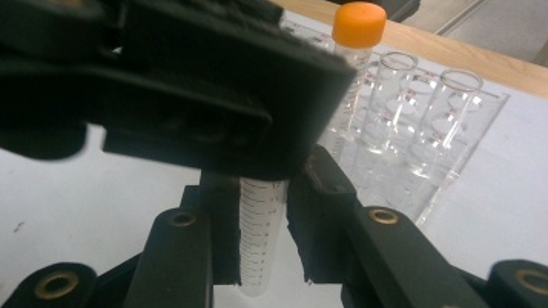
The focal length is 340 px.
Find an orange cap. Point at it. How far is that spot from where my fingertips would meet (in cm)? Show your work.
Where the fingertips would meet: at (265, 190), depth ~ 11.2 cm
Orange cap: at (359, 16), depth ~ 13.4 cm
Ahead = object depth - fingertip depth = 13.4 - 11.2 = 2.2 cm
Right of the fingertips ~ 4.0 cm
Down from the fingertips ~ -7.0 cm
Distance = sqrt(ahead**2 + right**2 + down**2) = sqrt(2.2**2 + 4.0**2 + (-7.0)**2) = 8.4 cm
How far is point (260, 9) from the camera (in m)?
0.083
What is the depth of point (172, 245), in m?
0.075
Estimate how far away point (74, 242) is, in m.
0.207
